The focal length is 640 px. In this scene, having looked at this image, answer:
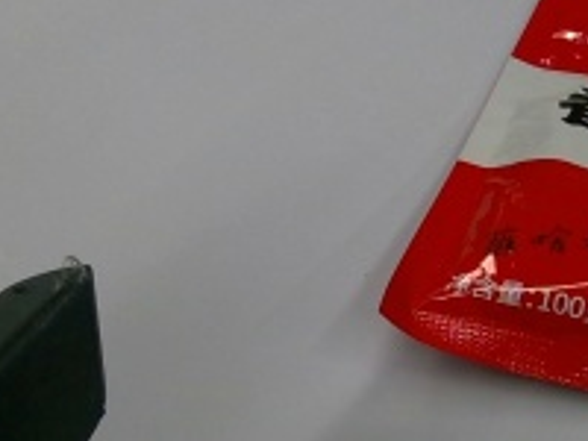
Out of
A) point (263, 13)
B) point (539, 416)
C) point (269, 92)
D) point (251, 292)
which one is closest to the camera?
point (539, 416)

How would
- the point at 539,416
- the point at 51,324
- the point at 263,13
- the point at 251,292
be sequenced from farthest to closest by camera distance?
the point at 263,13 → the point at 251,292 → the point at 539,416 → the point at 51,324

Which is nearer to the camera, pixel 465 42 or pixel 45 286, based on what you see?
pixel 45 286

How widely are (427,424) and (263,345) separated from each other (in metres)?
0.047

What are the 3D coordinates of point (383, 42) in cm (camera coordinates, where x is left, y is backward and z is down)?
(-3.4, -24.5, -6.7)

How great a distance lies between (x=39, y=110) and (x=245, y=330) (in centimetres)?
13.3

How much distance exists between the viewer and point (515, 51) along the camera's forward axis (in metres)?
0.228

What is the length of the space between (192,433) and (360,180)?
9.2cm

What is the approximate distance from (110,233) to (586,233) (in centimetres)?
13.7

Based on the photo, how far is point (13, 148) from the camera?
23.3 centimetres

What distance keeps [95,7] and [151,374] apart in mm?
189

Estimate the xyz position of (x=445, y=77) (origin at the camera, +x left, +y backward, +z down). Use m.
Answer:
(-0.054, -0.227, -0.050)

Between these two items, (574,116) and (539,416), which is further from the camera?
(574,116)

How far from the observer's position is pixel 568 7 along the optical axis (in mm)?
237

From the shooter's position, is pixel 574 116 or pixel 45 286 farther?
pixel 574 116

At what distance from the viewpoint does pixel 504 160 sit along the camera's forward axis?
19.0 centimetres

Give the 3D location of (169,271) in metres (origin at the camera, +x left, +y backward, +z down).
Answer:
(0.037, -0.188, 0.015)

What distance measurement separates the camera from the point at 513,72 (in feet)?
0.729

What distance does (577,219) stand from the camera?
0.158m

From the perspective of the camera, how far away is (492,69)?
22.7cm

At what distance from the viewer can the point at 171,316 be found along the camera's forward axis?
0.177 metres

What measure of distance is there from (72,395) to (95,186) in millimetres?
139

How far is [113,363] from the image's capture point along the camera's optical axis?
0.558ft
